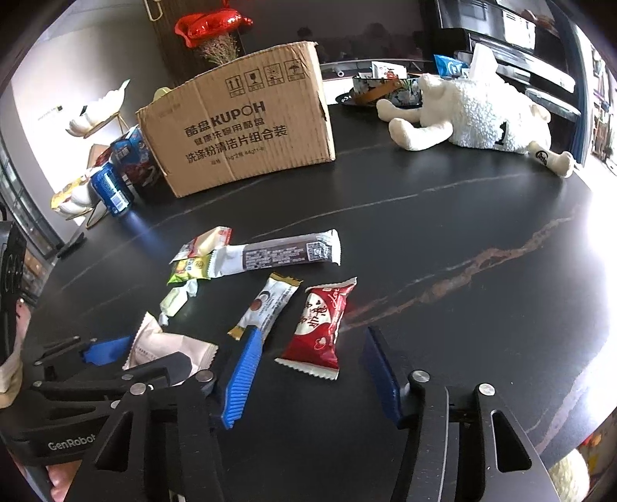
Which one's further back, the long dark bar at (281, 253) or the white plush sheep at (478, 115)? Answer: It would be the white plush sheep.
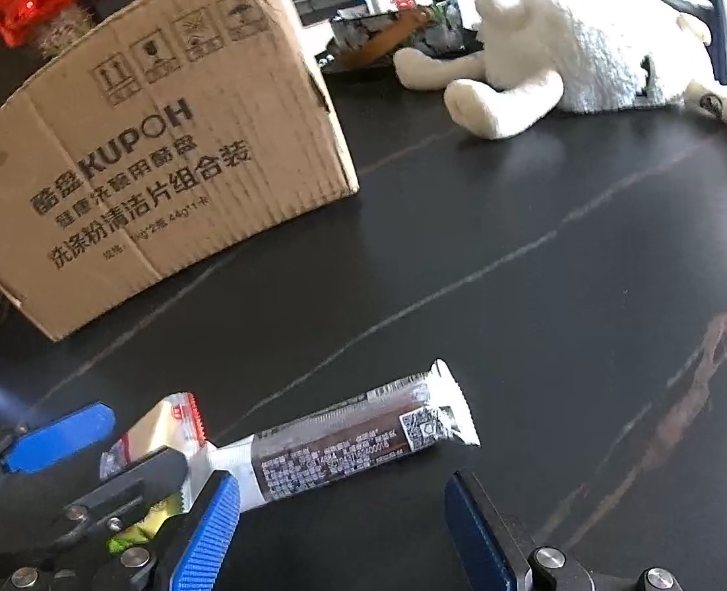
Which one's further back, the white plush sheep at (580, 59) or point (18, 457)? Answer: It would be the white plush sheep at (580, 59).
